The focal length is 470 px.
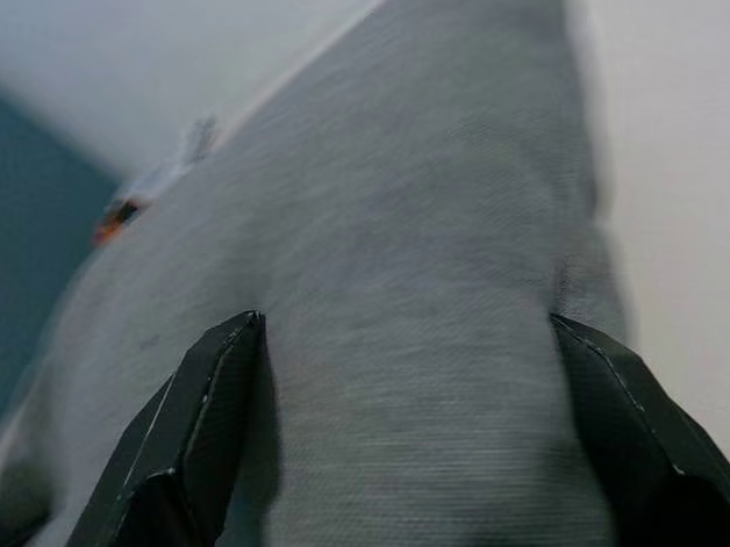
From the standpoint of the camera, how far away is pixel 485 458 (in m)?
0.070

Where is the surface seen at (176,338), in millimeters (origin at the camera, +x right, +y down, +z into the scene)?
(-49, 17, 124)

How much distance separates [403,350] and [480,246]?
0.090ft

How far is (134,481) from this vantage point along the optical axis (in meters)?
0.064

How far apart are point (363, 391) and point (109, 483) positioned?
0.129 feet

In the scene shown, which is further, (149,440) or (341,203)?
(341,203)

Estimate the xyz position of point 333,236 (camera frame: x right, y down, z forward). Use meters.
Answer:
(-0.007, -0.009, 0.109)

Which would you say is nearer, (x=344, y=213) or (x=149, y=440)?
(x=149, y=440)

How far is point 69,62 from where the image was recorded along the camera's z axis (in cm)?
85.9

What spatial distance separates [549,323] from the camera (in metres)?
0.091

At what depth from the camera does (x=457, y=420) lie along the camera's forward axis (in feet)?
0.241

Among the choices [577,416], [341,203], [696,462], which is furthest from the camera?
[341,203]

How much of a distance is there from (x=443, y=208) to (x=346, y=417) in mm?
47

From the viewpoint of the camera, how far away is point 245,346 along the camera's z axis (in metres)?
0.096

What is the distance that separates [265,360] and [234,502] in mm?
27

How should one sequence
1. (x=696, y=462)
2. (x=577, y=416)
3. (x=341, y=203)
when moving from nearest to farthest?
(x=696, y=462)
(x=577, y=416)
(x=341, y=203)

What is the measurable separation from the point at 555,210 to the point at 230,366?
0.251 feet

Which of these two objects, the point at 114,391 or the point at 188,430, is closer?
the point at 188,430

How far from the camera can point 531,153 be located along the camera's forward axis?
11.2 cm

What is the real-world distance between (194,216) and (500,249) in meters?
0.100

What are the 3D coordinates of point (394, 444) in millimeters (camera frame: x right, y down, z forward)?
(5, 27, 75)

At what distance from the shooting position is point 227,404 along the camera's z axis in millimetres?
84

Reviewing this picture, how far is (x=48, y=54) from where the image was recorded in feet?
2.793
